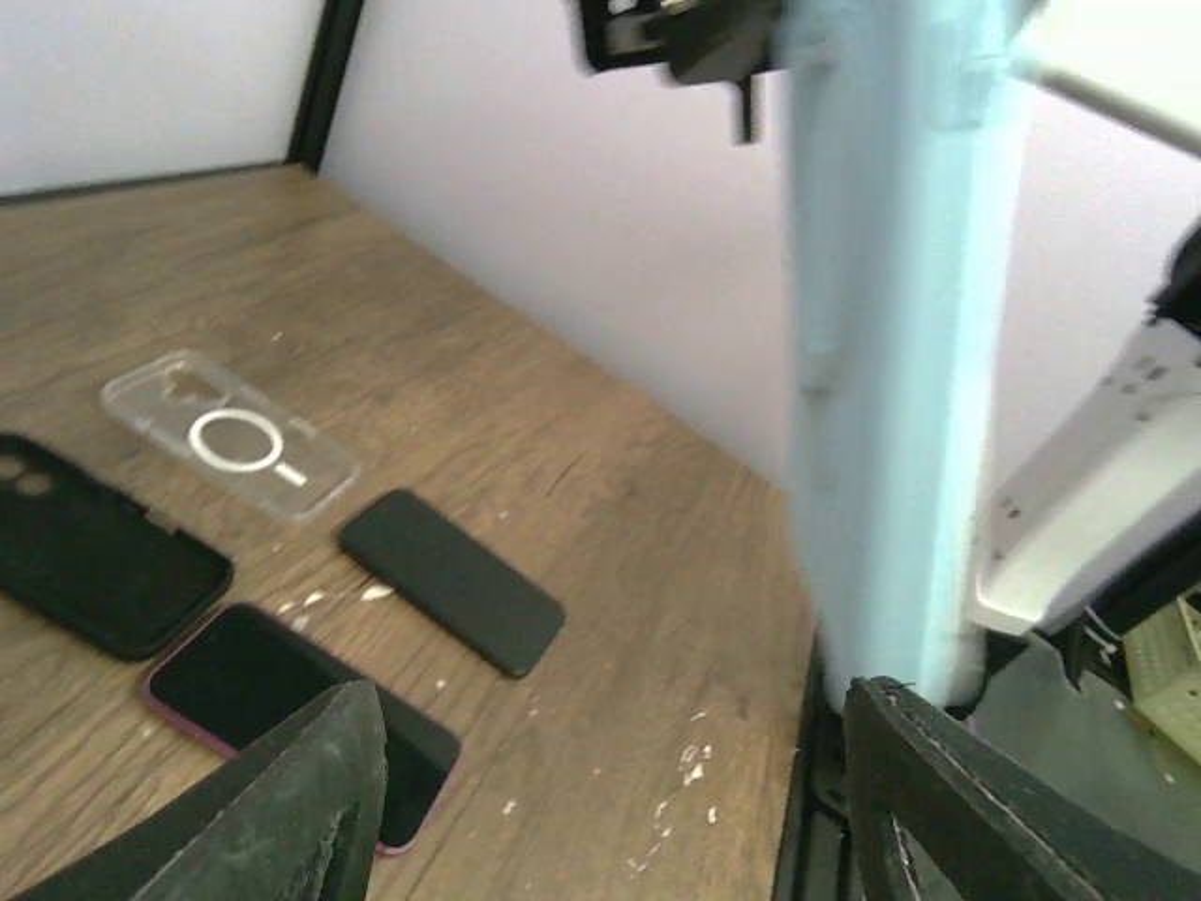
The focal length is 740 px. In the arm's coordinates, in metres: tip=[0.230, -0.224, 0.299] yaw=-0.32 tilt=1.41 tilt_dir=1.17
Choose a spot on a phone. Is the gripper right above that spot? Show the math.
Phone: at (398, 539)
Where the gripper would land: below the picture
Gap right in the picture ≈ -0.021 m
Gap up in the picture ≈ 0.296 m
Picture right, in the arm's axes = (cos(yaw), sin(yaw)) = (cos(-0.32), sin(-0.32)) = (0.949, -0.315)
Picture up, in the arm's axes = (-sin(yaw), cos(yaw)) = (0.315, 0.949)
Move = gap right × picture right + gap up × picture up = -0.021 × (0.949, -0.315) + 0.296 × (0.315, 0.949) = (0.073, 0.288) m
Goal = tip + move = (0.230, -0.224) + (0.073, 0.288) = (0.303, 0.064) m
Distance to move = √(0.073² + 0.288²) = 0.297 m
Lined up (within 0.02 m)? 0.297 ≥ 0.02, so no
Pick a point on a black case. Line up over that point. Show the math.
Black case: at (89, 558)
Where the gripper would land: below the picture
Gap right in the picture ≈ -0.166 m
Gap up in the picture ≈ 0.217 m
Picture right, in the arm's axes = (cos(yaw), sin(yaw)) = (cos(-0.32), sin(-0.32)) = (0.949, -0.315)
Picture up, in the arm's axes = (-sin(yaw), cos(yaw)) = (0.315, 0.949)
Move = gap right × picture right + gap up × picture up = -0.166 × (0.949, -0.315) + 0.217 × (0.315, 0.949) = (-0.089, 0.258) m
Goal = tip + move = (0.230, -0.224) + (-0.089, 0.258) = (0.141, 0.034) m
Distance to move = √((-0.089)² + 0.258²) = 0.273 m
Lined up to begin with (within 0.02 m)? 0.273 ≥ 0.02, so no
